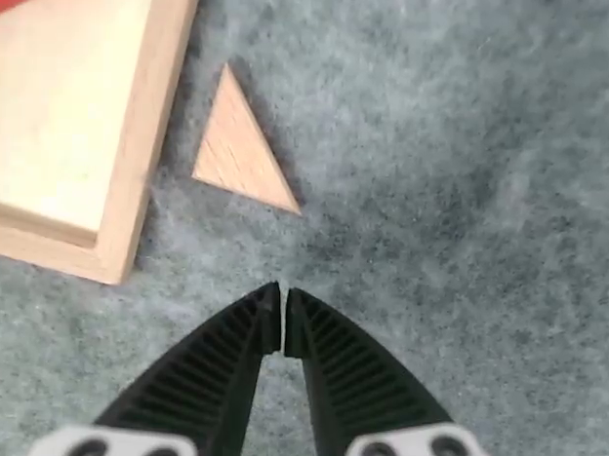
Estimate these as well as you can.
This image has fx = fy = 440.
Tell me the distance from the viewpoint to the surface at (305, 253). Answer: Approximately 14 cm.
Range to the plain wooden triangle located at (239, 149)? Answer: Approximately 13 cm.
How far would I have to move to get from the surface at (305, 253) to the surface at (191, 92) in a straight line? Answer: Approximately 6 cm.
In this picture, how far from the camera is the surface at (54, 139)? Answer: Approximately 13 cm.
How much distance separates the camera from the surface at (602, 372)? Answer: Approximately 15 cm.
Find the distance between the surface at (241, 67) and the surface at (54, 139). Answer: Approximately 6 cm.
